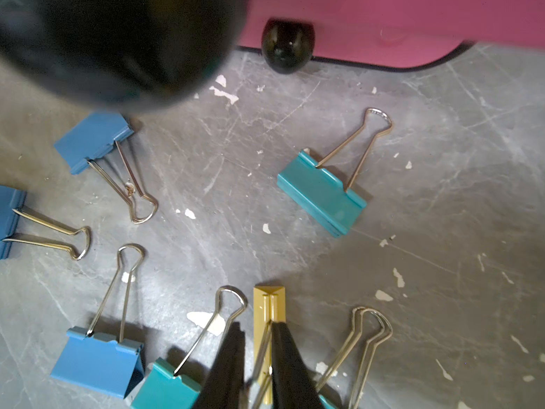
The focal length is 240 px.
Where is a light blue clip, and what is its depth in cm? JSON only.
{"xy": [314, 188], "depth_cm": 14.3}
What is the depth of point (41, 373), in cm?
16.4
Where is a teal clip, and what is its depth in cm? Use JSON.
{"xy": [170, 390], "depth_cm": 13.9}
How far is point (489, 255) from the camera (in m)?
0.139
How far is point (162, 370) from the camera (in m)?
0.142
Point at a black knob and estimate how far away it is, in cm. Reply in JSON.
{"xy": [286, 36], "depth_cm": 12.7}
